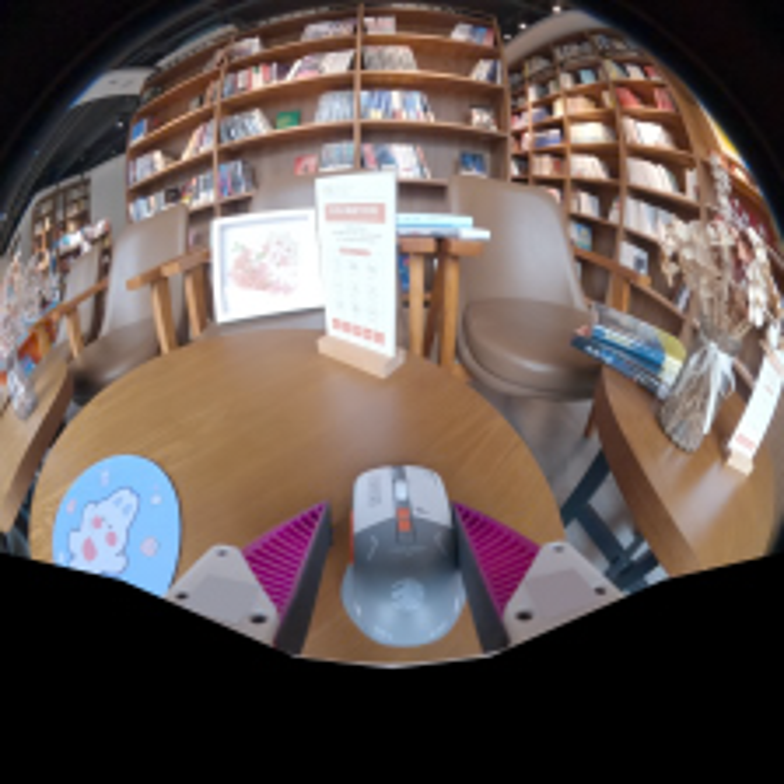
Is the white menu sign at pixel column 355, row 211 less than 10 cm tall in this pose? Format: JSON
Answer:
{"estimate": false}
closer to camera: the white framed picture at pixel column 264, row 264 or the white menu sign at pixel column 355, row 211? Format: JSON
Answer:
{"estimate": "white menu sign"}
